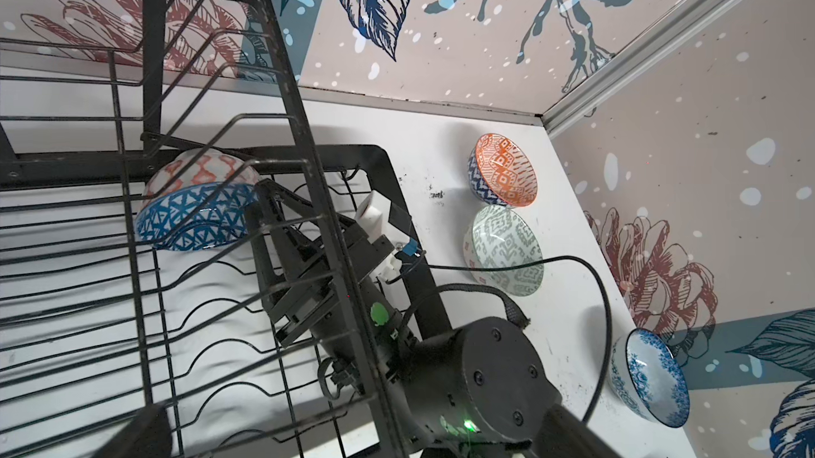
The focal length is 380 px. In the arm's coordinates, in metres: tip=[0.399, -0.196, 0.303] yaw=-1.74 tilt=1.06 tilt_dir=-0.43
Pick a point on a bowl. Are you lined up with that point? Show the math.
Bowl: at (196, 222)
Where the gripper would land if it went straight down: (209, 440)
Error right in the picture ≈ -0.043 m
Error up in the picture ≈ 0.142 m
Picture right, in the arm's axes = (cos(yaw), sin(yaw)) = (cos(-1.74), sin(-1.74)) = (-0.168, -0.986)
Picture up, in the arm's axes = (-sin(yaw), cos(yaw)) = (0.986, -0.168)
Move = error right · picture right + error up · picture up = -0.043 · (-0.168, -0.986) + 0.142 · (0.986, -0.168) = (0.147, 0.019) m
New position = tip + move = (0.399, -0.196) + (0.147, 0.019) = (0.546, -0.177) m
Distance to move = √(0.147² + 0.019²) = 0.148 m
Lined up (within 0.02 m)? 0.148 ≥ 0.02, so no
